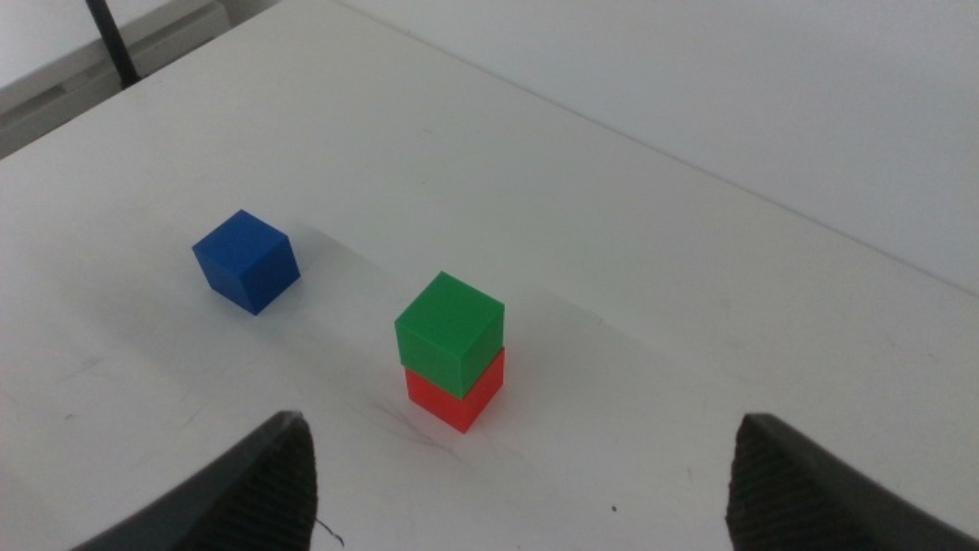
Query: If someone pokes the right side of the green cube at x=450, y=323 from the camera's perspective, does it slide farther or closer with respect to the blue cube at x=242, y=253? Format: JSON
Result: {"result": "closer"}
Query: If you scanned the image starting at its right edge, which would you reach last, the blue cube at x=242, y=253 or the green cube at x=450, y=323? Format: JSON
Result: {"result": "the blue cube"}
